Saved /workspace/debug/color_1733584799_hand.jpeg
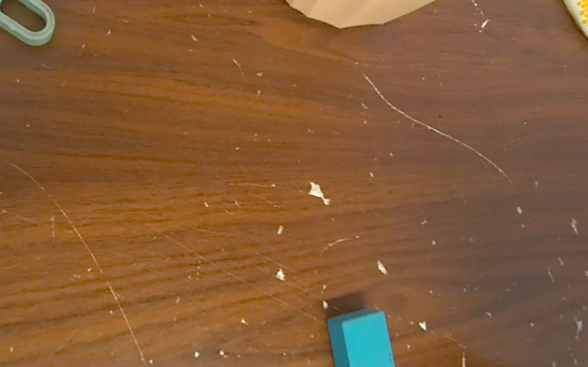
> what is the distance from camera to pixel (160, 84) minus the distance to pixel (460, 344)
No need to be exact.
-98 millimeters
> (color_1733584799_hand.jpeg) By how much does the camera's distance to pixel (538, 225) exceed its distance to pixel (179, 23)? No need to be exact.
145 millimeters
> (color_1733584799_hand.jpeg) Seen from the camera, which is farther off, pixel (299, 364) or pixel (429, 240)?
Pixel (429, 240)
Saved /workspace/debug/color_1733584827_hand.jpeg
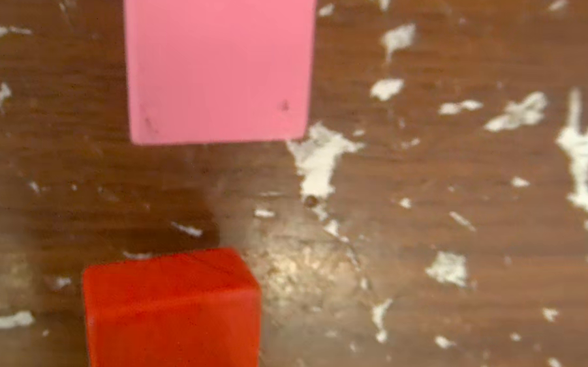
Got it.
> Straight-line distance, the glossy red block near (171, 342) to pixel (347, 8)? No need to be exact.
64 millimeters
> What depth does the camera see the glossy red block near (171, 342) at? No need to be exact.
73 millimeters
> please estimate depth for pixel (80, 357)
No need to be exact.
89 millimeters
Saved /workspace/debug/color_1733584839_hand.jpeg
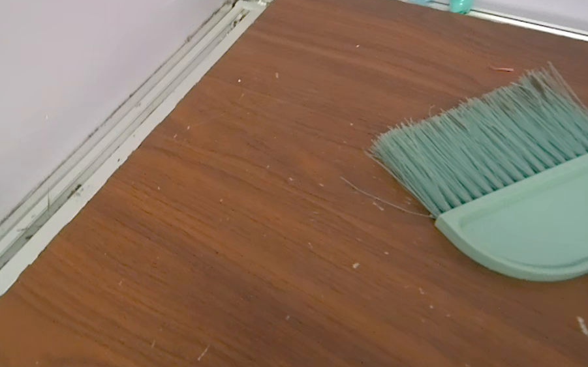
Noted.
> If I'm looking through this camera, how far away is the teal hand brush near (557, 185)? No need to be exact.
301 millimeters
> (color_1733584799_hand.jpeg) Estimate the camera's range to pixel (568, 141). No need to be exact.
425 millimeters
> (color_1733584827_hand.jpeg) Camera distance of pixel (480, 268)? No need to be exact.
115 millimeters
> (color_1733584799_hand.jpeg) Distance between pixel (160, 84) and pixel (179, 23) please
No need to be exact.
38 millimeters
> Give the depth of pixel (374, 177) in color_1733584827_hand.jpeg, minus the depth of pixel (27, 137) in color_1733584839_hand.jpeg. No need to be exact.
-190 millimeters
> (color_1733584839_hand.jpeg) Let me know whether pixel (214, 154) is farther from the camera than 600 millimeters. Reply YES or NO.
NO
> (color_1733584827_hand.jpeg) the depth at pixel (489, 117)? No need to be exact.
102 millimeters
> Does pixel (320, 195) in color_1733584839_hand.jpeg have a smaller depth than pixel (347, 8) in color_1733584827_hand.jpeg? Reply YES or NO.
NO
